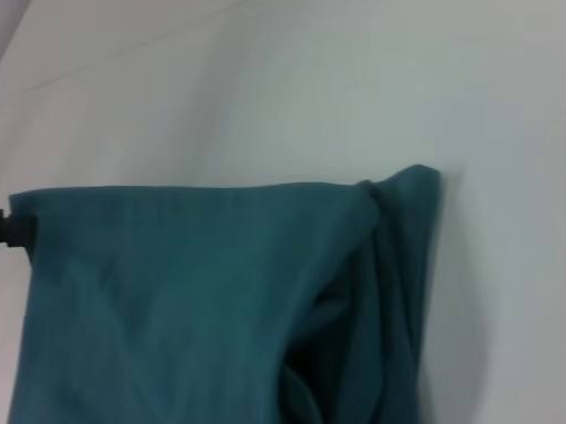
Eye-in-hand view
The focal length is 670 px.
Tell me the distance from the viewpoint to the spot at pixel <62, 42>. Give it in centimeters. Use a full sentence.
Along the camera's viewing axis, the spot at pixel <62, 42> is 83.1 cm out.
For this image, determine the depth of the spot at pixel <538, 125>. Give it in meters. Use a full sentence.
The distance between the lens and the spot at pixel <538, 125> is 0.306 m.
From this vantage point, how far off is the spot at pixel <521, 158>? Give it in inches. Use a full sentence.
Looking through the camera, the spot at pixel <521, 158> is about 11.9 in away.
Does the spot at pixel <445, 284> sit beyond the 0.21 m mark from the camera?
Yes.
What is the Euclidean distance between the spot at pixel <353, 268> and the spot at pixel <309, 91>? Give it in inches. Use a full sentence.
The distance of the spot at pixel <353, 268> from the spot at pixel <309, 91> is about 6.6 in.
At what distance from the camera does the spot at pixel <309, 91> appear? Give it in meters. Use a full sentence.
The estimated depth of the spot at pixel <309, 91> from the camera is 0.440 m.
